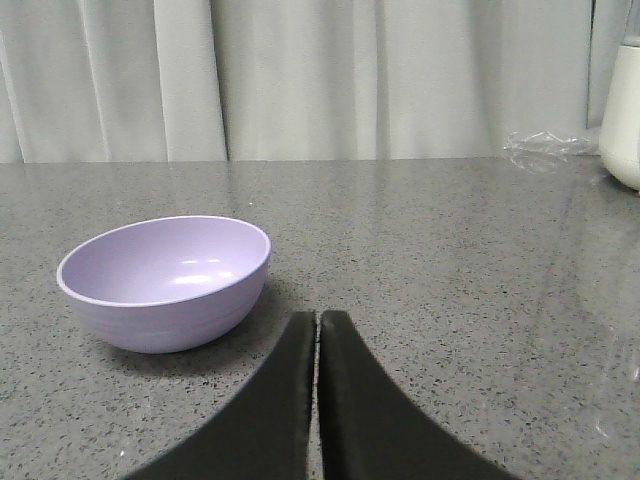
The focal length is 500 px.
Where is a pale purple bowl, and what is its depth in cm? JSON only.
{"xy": [161, 285], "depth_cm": 37.1}
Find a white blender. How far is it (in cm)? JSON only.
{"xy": [621, 122], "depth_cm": 56.9}
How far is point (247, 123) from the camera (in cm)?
78.4
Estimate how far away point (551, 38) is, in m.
0.73
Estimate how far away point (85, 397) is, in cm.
28.8
